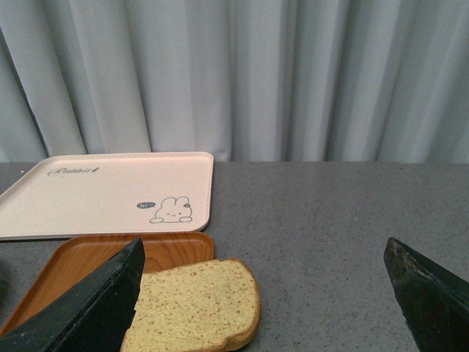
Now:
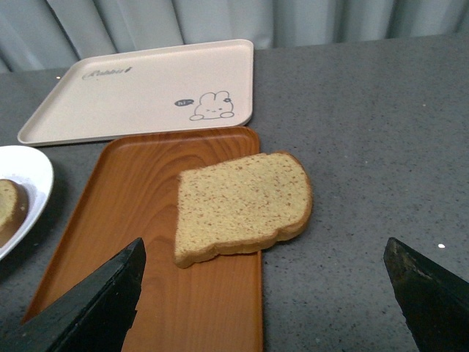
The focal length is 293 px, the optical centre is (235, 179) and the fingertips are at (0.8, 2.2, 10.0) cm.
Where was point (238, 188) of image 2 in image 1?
[191, 294]
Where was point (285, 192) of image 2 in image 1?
[235, 299]
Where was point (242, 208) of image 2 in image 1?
[193, 315]
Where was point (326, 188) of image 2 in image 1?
[274, 294]
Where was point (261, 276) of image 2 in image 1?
out of view
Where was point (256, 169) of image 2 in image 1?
[209, 275]
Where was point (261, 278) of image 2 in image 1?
out of view
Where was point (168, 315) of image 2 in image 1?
out of view
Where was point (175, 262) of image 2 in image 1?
out of view
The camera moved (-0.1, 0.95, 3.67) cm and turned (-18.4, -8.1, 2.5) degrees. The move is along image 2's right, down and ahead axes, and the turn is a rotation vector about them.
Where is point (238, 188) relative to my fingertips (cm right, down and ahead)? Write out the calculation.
In image 1: (191, 294)
Lens distortion: small
With the camera's turn undone = (191, 294) rotated by (18.4, 8.1, -2.5) degrees = (237, 195)
Parallax in y = 195 − 188 = 7 px, too small to triangulate
Depth ≈ 30.1 cm
Right of the camera = (x − centre x) × depth / focal length = (238 − 235) × 30.1 / 293 = 0.3 cm
Down from the camera = (y − centre y) × depth / focal length = (188 − 179) × 30.1 / 293 = 0.9 cm
From the fingertips = (right, down, depth) − fingertips = (0.3, 0.9, 30.1) − (0.8, 2.2, 10.0) = (-0.5, -1.3, 20.1) cm
Between the fingers? no
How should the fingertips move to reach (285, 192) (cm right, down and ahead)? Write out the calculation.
In image 1: (235, 299)
Lens distortion: small
With the camera's turn undone = (235, 299) rotated by (18.4, 8.1, -2.5) degrees = (278, 198)
Parallax in x = 278 − 285 = -7 px, too small to triangulate
Depth ≈ 28.4 cm
Right of the camera = (x − centre x) × depth / focal length = (285 − 235) × 28.4 / 293 = 4.8 cm
Down from the camera = (y − centre y) × depth / focal length = (192 − 179) × 28.4 / 293 = 1.3 cm
From the fingertips = (right, down, depth) − fingertips = (4.8, 1.3, 28.4) − (0.8, 2.2, 10.0) = (4.0, -0.9, 18.4) cm
Between the fingers? no
